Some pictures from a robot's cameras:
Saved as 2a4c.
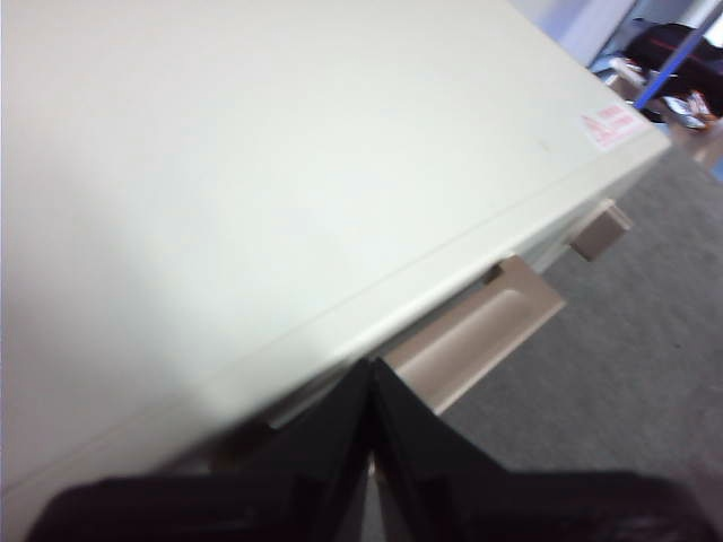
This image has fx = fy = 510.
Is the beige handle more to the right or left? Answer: Right.
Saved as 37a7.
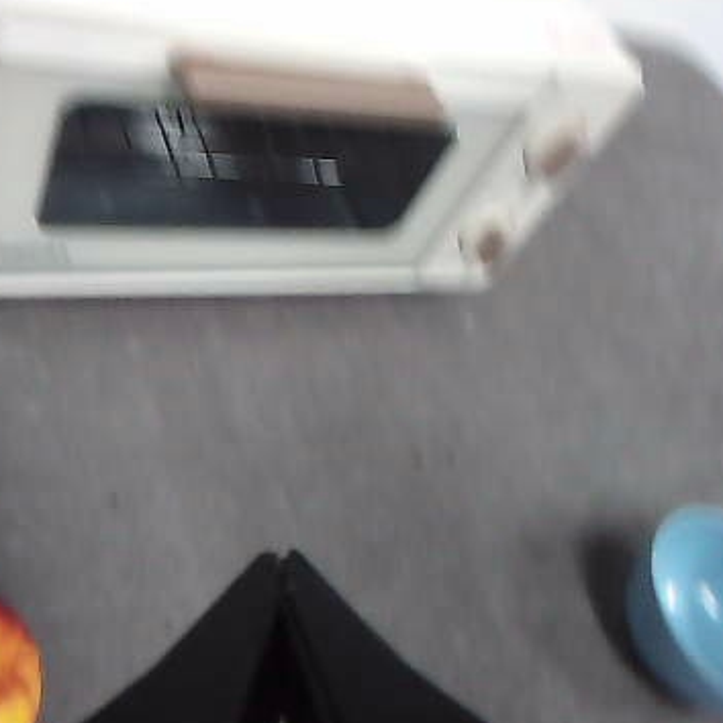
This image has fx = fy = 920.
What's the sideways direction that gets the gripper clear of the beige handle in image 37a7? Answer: Right.
